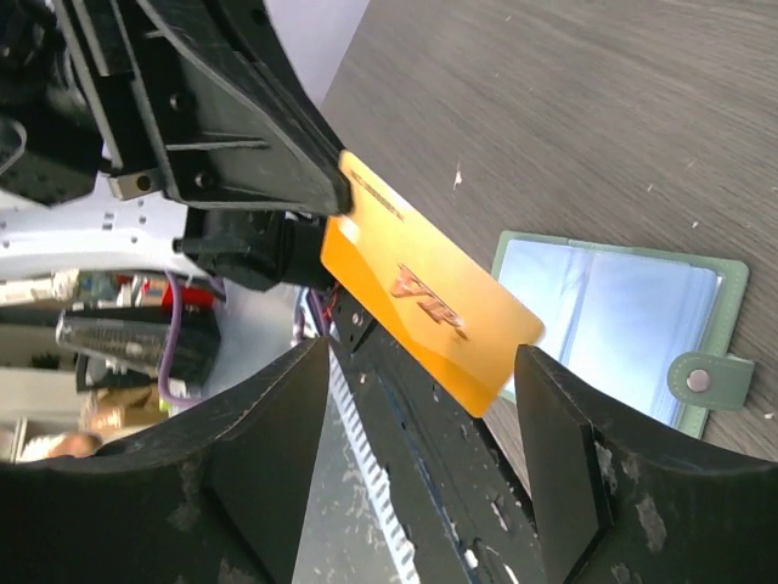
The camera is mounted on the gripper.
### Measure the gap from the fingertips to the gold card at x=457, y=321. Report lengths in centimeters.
about 2 centimeters

